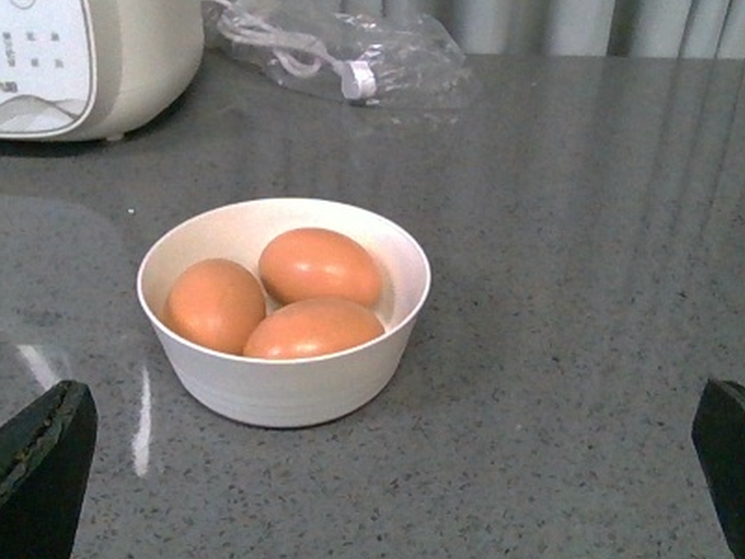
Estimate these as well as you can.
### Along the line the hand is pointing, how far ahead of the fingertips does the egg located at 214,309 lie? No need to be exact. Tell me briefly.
16 cm ahead.

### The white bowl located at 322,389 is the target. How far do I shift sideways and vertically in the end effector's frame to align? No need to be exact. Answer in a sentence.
Move the gripper 1 cm left and 11 cm down.

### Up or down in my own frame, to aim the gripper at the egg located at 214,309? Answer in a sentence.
In the gripper's frame, the vertical direction toward the egg located at 214,309 is down.

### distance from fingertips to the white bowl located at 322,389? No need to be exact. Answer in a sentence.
The white bowl located at 322,389 is 17 cm away.

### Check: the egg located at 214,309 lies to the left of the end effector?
Yes.

